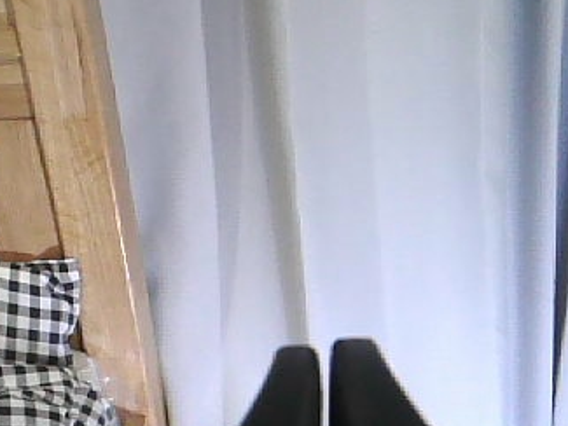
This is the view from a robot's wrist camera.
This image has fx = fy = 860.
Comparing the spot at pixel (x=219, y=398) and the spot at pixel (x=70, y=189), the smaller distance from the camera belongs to the spot at pixel (x=70, y=189).
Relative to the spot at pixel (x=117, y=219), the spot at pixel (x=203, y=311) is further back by 0.153 m.
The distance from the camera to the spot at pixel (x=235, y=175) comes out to 0.948 m.
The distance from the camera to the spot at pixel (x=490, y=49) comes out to 0.872 m.
